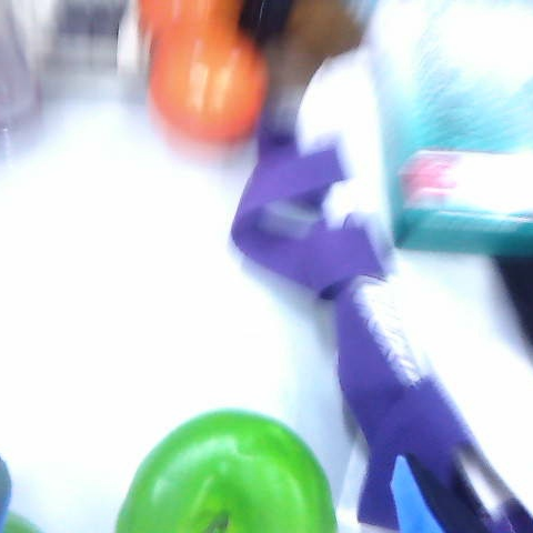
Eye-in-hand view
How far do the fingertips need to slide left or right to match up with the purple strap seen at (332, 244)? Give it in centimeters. Right 4.6 centimeters
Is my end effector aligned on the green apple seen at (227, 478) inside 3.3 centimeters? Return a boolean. False
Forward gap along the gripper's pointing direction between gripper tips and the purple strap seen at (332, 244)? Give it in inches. 6.1 inches
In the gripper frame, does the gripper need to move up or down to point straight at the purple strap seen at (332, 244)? Down
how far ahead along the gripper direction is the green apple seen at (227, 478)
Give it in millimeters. 50 millimeters
